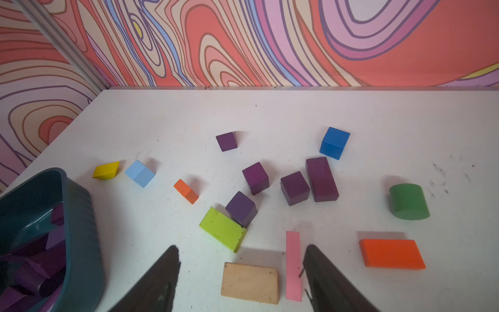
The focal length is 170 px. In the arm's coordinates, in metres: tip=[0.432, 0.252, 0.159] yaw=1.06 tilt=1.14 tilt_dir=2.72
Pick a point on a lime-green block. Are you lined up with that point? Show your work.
Lime-green block: pixel (222, 228)
Where the gripper would land if lowered straight down: (262, 279)
Gap right in the image ≈ -0.052 m
Gap up in the image ≈ 0.057 m
Image right, in the arm's axes = (cos(yaw), sin(yaw)) = (cos(1.06), sin(1.06)) = (0.489, 0.872)
Image up, in the arm's axes = (-sin(yaw), cos(yaw)) = (-0.872, 0.489)
Move = gap right × image right + gap up × image up = -0.052 × (0.489, 0.872) + 0.057 × (-0.872, 0.489) = (-0.075, -0.017) m
New position = tip + move = (0.432, 0.252) + (-0.075, -0.017) = (0.357, 0.235) m
Distance to move = √((-0.075)² + (-0.017)²) = 0.077 m
Lined up (within 0.02 m)? 0.077 ≥ 0.02, so no
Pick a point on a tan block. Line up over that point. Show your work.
Tan block: pixel (249, 282)
Where the gripper would land if lowered straight down: (262, 279)
Gap right in the image ≈ -0.014 m
Gap up in the image ≈ -0.002 m
Image right, in the arm's axes = (cos(yaw), sin(yaw)) = (cos(1.06), sin(1.06)) = (0.489, 0.872)
Image up, in the arm's axes = (-sin(yaw), cos(yaw)) = (-0.872, 0.489)
Move = gap right × image right + gap up × image up = -0.014 × (0.489, 0.872) + (-0.002) × (-0.872, 0.489) = (-0.005, -0.013) m
New position = tip + move = (0.432, 0.252) + (-0.005, -0.013) = (0.427, 0.239) m
Distance to move = √((-0.005)² + (-0.013)²) = 0.014 m
Lined up to begin with (within 0.02 m)? 0.014 < 0.02, so yes
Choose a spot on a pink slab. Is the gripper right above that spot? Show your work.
Pink slab: pixel (293, 266)
Where the gripper would land if lowered straight down: (262, 279)
Gap right in the image ≈ 0.034 m
Gap up in the image ≈ 0.011 m
Image right, in the arm's axes = (cos(yaw), sin(yaw)) = (cos(1.06), sin(1.06)) = (0.489, 0.872)
Image up, in the arm's axes = (-sin(yaw), cos(yaw)) = (-0.872, 0.489)
Move = gap right × image right + gap up × image up = 0.034 × (0.489, 0.872) + 0.011 × (-0.872, 0.489) = (0.007, 0.035) m
New position = tip + move = (0.432, 0.252) + (0.007, 0.035) = (0.439, 0.287) m
Distance to move = √(0.007² + 0.035²) = 0.036 m
Lined up (within 0.02 m)? 0.036 ≥ 0.02, so no
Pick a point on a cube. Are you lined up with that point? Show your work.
Cube: pixel (241, 208)
Where the gripper would land if lowered straight down: (262, 279)
Gap right in the image ≈ -0.024 m
Gap up in the image ≈ 0.075 m
Image right, in the arm's axes = (cos(yaw), sin(yaw)) = (cos(1.06), sin(1.06)) = (0.489, 0.872)
Image up, in the arm's axes = (-sin(yaw), cos(yaw)) = (-0.872, 0.489)
Move = gap right × image right + gap up × image up = -0.024 × (0.489, 0.872) + 0.075 × (-0.872, 0.489) = (-0.077, 0.016) m
New position = tip + move = (0.432, 0.252) + (-0.077, 0.016) = (0.355, 0.268) m
Distance to move = √((-0.077)² + 0.016²) = 0.079 m
Lined up (within 0.02 m)? 0.079 ≥ 0.02, so no
